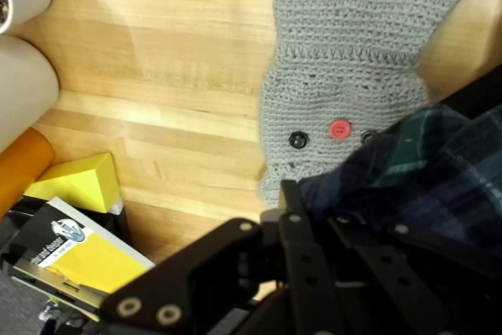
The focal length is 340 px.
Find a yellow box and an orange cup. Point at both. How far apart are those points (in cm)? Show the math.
Yellow box: at (77, 183), depth: about 40.8 cm
Orange cup: at (17, 163), depth: about 38.8 cm
Gap across the image: about 6.4 cm
Depth gap = 40.8 - 38.8 = 2.0 cm
Straight-line distance = sqrt(gap across the image^2 + depth gap^2) = sqrt(6.4^2 + 2.0^2) = 6.7 cm
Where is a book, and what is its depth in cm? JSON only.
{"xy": [100, 260], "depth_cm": 44.8}
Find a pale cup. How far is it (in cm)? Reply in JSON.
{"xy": [12, 83], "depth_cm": 30.2}
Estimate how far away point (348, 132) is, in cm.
30.6
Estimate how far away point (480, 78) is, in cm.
25.4
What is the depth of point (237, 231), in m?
0.116
